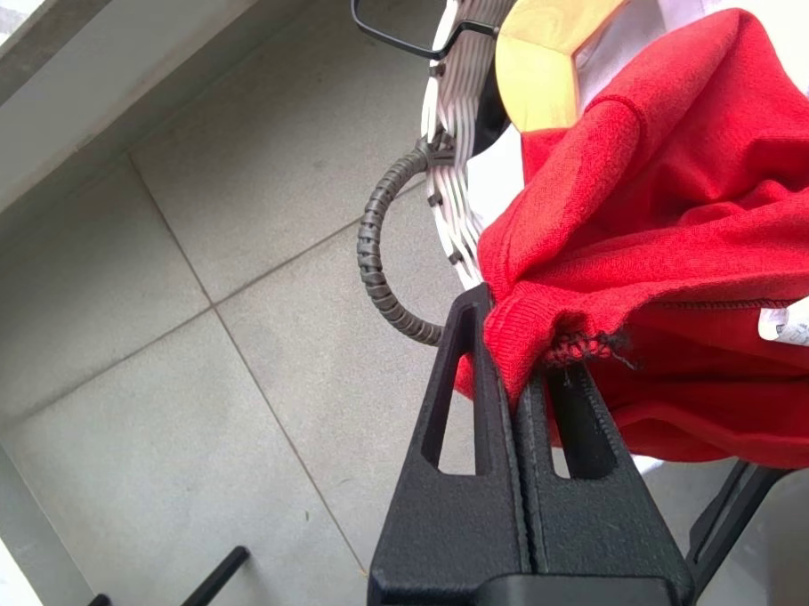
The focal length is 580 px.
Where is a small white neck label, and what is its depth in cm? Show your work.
Position in the image: (796, 322)
Edge pixels: (795, 344), (800, 300)
Size in pixels = √((800 − 795)² + (344 − 300)²) = 44 px
Real size ≈ 1.3 cm
Distance from the camera = focal length × real size ÷ size in pixels = 580 × 1.3 ÷ 44 = 17.1 cm
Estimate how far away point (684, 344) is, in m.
0.169
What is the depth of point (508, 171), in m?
0.348
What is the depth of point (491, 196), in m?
0.353
